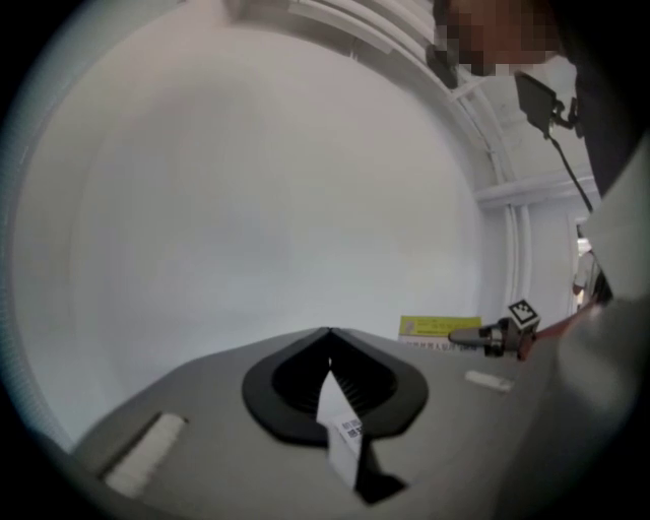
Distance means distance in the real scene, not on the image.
Prompt: How long would a straight line from the point at (250, 307) to the point at (353, 166) be?
Response: 63.5 cm

Prompt: Could you estimate how far the point at (368, 187) is from the camera?
Response: 58.0 cm

Prompt: depth of the point at (340, 245)
Response: 53.5 cm

Prompt: Determine the distance from the point at (418, 205) to the point at (368, 187).
Response: 32.9 cm

Prompt: dist the point at (230, 224) to the point at (466, 266)?
Response: 148.6 cm

Prompt: The point at (466, 266) and the point at (418, 205): which is further from the camera?
Response: The point at (466, 266)

Prompt: Please report the distance between the lens and the point at (353, 166).
Response: 55.6 cm

